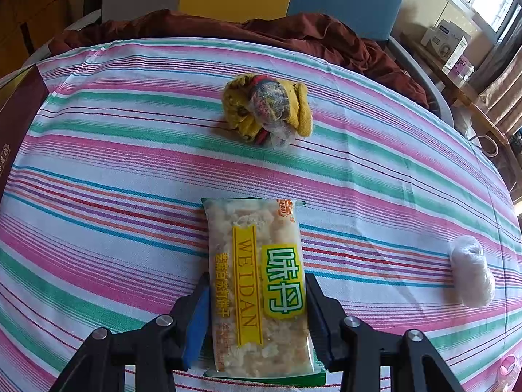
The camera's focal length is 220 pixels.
Jaw opening for the WEIDAN snack packet located at (259,241)? Use centimetres.
around 4.7 cm
Can you measure the maroon blanket located at (299,33) to the balled yellow patterned sock located at (268,110)? Use centimetres.
around 34.0 cm
What is the distance between the camera and the maroon blanket located at (299,33)? Use centimetres.
around 31.2 cm
